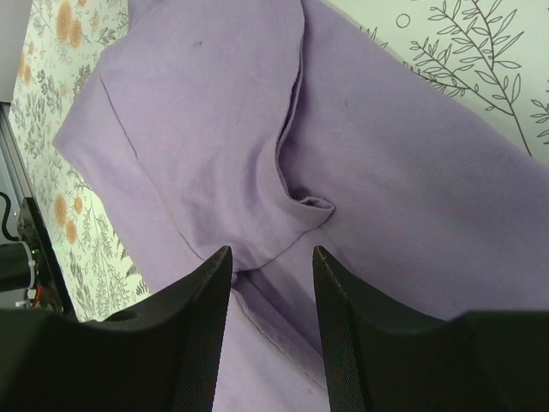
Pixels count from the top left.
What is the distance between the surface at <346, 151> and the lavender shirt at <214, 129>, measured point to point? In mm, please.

I get 91 millimetres.

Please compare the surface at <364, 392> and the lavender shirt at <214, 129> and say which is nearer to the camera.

Looks like the surface at <364, 392>.

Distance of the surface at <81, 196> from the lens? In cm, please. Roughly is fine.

The surface at <81, 196> sits about 37 centimetres away.

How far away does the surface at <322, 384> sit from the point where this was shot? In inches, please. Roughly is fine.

Depth: 6 inches.

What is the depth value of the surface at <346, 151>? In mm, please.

Its depth is about 166 millimetres.

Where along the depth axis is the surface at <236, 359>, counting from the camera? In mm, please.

219 millimetres, roughly.

